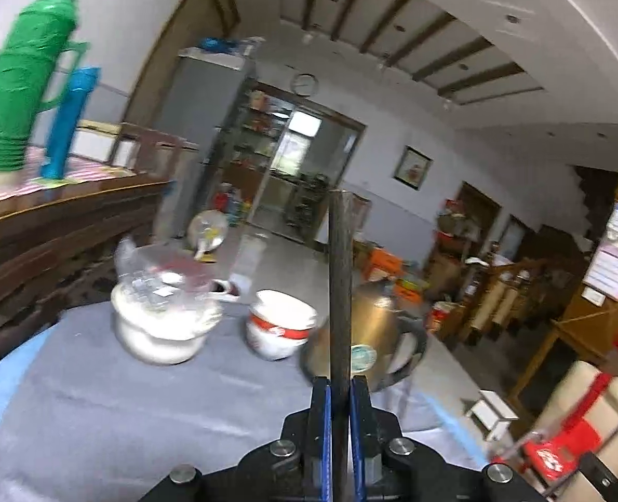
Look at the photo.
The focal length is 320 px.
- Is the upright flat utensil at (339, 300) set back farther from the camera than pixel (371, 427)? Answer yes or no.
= yes
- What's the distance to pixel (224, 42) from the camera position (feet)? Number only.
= 7.8
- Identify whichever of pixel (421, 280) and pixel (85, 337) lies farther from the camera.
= pixel (421, 280)
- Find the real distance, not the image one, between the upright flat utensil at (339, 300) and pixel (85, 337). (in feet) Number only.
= 1.6
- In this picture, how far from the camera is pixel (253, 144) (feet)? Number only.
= 14.6
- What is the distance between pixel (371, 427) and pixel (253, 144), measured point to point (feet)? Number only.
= 15.6
